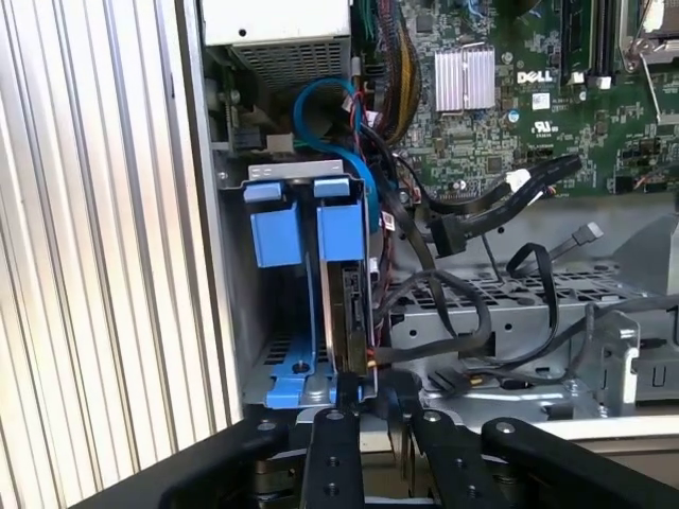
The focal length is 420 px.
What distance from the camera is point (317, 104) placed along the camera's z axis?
0.263 meters

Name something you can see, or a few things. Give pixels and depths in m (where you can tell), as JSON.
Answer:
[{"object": "black connector", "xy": [447, 231]}, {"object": "disk", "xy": [348, 308], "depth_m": 0.211}]

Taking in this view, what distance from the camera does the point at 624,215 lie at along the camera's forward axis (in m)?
0.341

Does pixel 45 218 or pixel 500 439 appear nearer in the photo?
pixel 500 439

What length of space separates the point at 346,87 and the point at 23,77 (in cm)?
28.6

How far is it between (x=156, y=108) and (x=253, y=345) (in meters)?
0.220

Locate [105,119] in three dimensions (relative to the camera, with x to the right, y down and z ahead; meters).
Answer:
(-0.194, -0.116, 0.343)

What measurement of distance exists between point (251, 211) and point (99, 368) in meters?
0.286

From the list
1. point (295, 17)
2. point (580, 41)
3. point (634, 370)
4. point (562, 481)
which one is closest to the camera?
point (562, 481)

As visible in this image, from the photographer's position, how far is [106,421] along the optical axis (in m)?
0.393

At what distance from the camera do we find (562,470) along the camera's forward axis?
88 millimetres

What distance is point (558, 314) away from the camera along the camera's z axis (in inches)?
10.25

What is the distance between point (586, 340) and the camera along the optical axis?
21.4 centimetres

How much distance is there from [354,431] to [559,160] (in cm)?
29.0

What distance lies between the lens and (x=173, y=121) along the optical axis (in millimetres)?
344

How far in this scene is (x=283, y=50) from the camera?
18.8 cm

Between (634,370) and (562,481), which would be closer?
(562,481)

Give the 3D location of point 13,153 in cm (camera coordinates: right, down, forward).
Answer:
(-27.5, -9.0, 34.9)
